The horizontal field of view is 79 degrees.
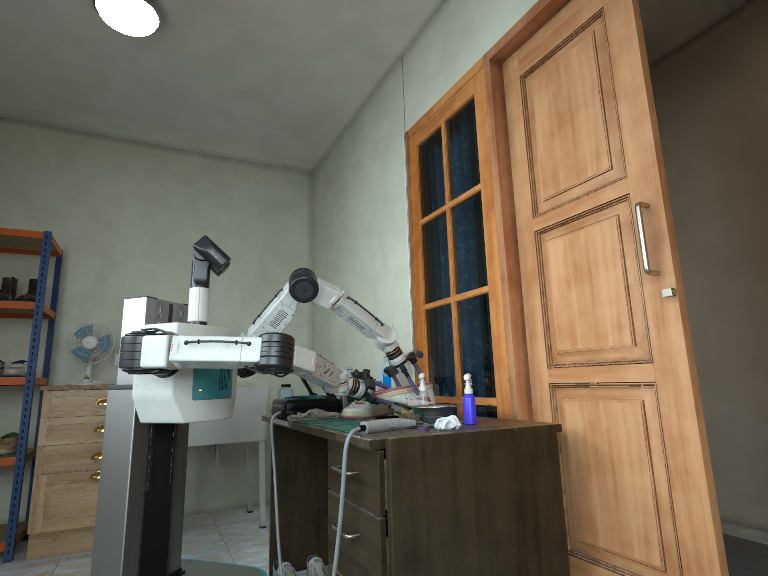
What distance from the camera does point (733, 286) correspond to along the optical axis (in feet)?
7.664

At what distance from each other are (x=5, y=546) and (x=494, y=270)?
2.851 m

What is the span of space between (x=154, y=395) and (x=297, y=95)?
2273mm

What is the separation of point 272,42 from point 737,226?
2.604m

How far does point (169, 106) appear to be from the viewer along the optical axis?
10.177ft

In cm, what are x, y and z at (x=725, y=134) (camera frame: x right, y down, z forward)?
(176.8, -79.5, 241.5)

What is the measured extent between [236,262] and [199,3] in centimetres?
185.9

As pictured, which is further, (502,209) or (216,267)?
(502,209)

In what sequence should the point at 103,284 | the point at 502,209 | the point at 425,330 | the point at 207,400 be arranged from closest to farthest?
the point at 207,400 < the point at 502,209 < the point at 425,330 < the point at 103,284

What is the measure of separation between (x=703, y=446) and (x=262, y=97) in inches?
115.97

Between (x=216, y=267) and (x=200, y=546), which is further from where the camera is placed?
(x=200, y=546)

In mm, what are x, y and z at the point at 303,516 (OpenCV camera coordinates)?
(-390, 1106, 2258)

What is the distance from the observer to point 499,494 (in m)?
1.297

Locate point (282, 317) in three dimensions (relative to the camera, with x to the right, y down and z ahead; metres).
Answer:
(-0.366, 0.106, 1.682)

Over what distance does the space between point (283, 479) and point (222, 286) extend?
5.942ft

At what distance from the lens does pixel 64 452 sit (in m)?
2.512

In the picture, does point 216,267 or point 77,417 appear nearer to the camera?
point 216,267

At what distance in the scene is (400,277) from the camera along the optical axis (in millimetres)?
2523

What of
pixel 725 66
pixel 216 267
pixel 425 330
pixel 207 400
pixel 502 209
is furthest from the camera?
pixel 725 66

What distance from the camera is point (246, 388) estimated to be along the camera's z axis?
2964 millimetres

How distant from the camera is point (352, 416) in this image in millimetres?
1809

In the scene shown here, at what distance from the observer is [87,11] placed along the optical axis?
7.567 feet

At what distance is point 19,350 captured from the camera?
2.968m
